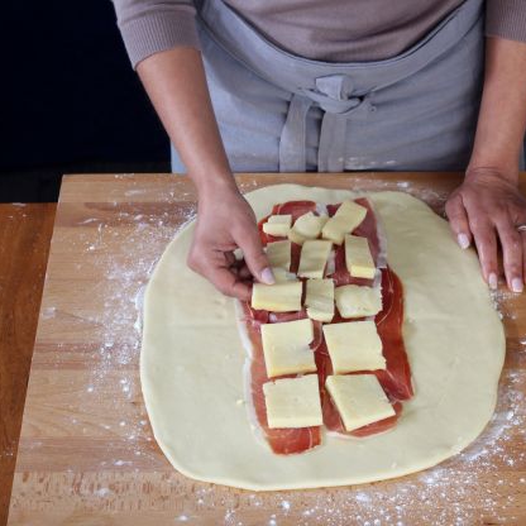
Question: Give me the depth of the cheese cube at pixel <359, 400>.
Options: 129 cm | 198 cm
Answer: 129 cm

Question: Give me the depth of the rolled out dough at pixel <219, 357>.
Options: 288 cm | 135 cm | 614 cm
Answer: 135 cm

Question: Give me the depth of the spot at pixel <32, 414>.
Options: 131 cm | 425 cm | 235 cm
Answer: 131 cm

Question: Give me the depth of the spot at pixel <172, 65>.
Options: 67 cm | 14 cm | 143 cm | 31 cm
Answer: 143 cm

Question: Give me the depth of the spot at pixel <353, 70>.
Options: 146 cm | 307 cm
Answer: 146 cm

